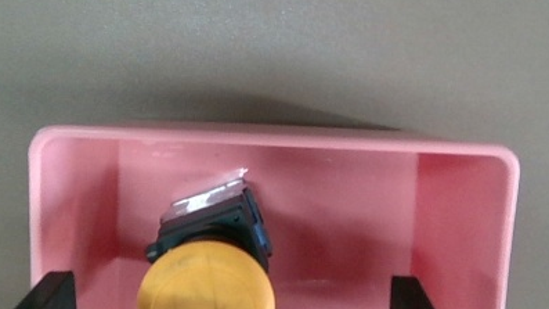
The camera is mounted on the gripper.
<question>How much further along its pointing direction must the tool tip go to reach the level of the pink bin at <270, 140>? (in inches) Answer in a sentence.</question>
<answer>The axial distance from the jaws to the pink bin at <270, 140> is 0.2 in.</answer>
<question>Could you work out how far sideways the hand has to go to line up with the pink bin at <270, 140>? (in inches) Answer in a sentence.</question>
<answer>The sideways correction needed to align the end effector with the pink bin at <270, 140> is 0.4 in to the right.</answer>
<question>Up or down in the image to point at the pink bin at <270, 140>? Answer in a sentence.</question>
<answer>In image space, the end effector points at the pink bin at <270, 140> after moving up.</answer>
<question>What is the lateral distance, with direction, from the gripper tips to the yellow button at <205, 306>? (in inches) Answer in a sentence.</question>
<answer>The lateral offset of the yellow button at <205, 306> from the gripper fingertips is 0.3 in to the left.</answer>
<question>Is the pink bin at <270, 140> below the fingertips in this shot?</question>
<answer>No.</answer>
